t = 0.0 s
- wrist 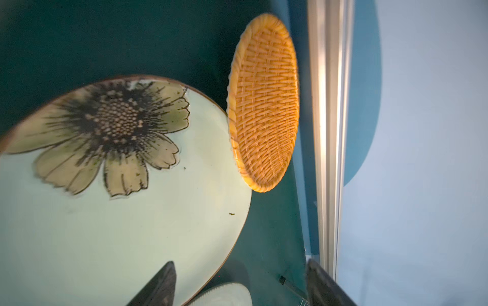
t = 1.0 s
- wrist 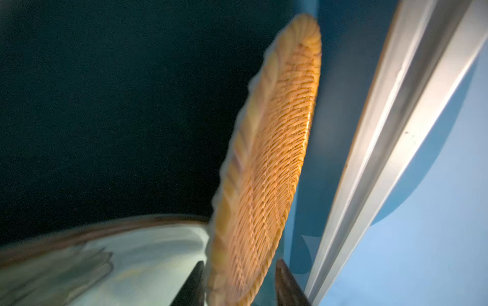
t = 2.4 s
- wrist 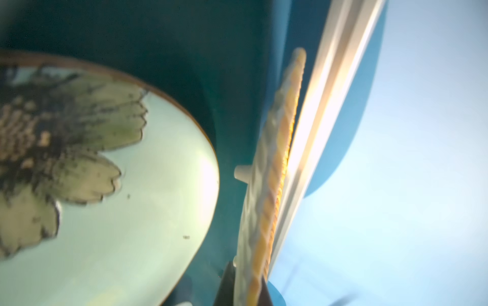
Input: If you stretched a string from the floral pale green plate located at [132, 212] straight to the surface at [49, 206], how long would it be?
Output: 1.6 inches.
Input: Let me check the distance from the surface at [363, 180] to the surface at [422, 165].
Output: 2.1 inches.
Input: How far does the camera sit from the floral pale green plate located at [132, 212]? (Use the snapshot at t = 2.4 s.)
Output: 4.5 inches.
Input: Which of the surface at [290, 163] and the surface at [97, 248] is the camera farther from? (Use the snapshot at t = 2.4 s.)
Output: The surface at [290, 163].
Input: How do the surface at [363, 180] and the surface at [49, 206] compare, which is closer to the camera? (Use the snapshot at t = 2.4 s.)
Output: The surface at [49, 206].
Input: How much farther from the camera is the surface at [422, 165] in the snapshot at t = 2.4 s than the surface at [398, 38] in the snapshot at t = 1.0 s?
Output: 4.1 inches.
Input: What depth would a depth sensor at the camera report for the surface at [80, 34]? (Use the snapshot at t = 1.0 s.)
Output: 1.9 inches.
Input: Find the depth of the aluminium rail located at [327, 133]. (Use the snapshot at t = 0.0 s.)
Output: 8.0 inches.
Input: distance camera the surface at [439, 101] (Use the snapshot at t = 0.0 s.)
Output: 6.5 inches.
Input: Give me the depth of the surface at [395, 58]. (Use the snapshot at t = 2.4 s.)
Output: 5.7 inches.
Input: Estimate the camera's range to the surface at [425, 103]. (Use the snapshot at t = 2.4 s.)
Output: 5.8 inches.
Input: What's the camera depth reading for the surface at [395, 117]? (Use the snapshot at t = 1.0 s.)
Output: 3.3 inches.
